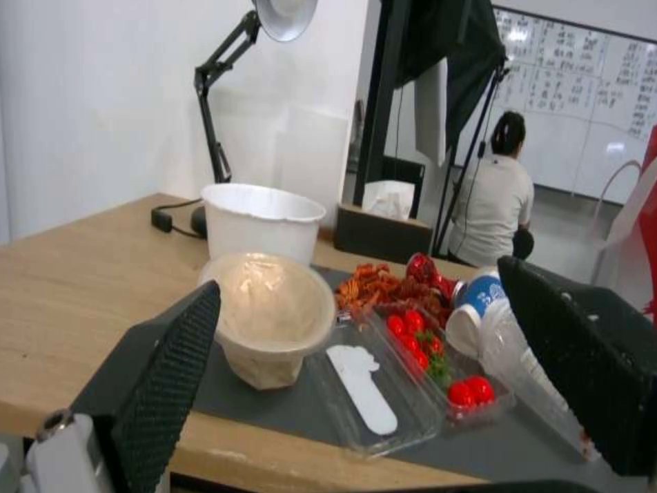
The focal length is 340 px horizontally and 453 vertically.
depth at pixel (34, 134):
88 centimetres
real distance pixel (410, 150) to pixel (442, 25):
194 centimetres
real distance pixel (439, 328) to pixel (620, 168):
288 centimetres
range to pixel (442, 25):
84 centimetres
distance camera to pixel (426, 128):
145 centimetres
